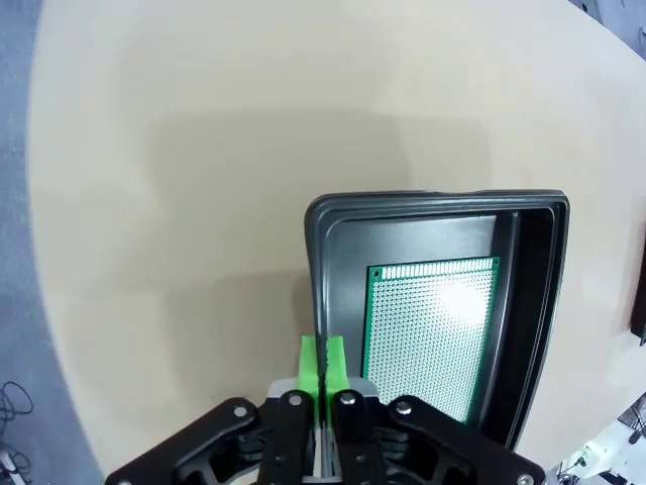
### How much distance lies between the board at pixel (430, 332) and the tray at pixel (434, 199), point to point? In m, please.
0.077 meters

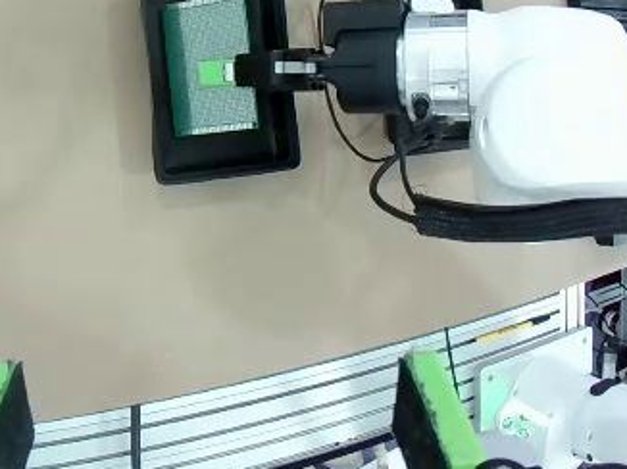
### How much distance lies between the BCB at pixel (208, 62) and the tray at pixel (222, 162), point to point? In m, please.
0.099 meters

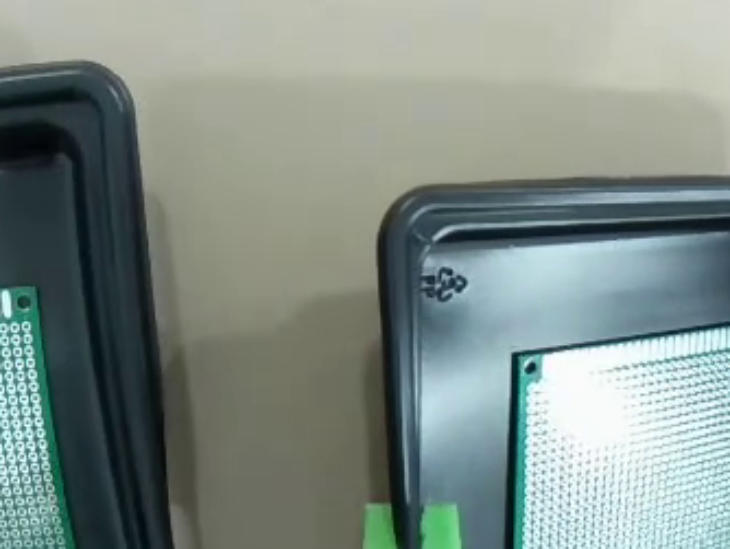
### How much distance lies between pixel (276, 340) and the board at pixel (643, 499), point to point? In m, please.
0.100 meters

